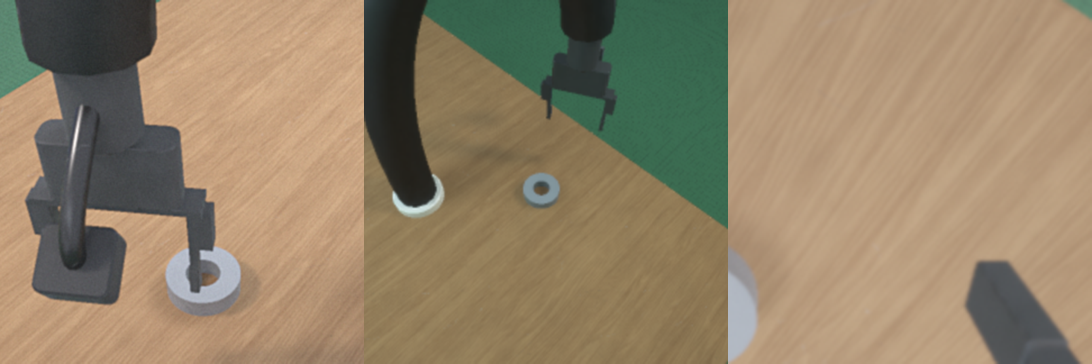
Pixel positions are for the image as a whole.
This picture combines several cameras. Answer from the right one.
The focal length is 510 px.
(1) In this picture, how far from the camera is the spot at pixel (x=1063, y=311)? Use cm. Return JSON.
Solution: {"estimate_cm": 28.1}
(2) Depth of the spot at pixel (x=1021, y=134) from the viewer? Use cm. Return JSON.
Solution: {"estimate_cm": 23.0}
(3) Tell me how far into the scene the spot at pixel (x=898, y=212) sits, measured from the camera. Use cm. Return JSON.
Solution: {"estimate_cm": 23.3}
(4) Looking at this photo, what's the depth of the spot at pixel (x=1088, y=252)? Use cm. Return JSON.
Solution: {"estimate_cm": 26.7}
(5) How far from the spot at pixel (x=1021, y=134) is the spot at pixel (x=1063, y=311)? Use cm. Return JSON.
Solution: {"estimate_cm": 10.2}
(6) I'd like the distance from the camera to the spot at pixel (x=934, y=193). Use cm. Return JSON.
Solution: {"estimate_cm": 23.3}
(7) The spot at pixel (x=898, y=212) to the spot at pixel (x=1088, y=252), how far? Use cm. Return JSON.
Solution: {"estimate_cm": 9.2}
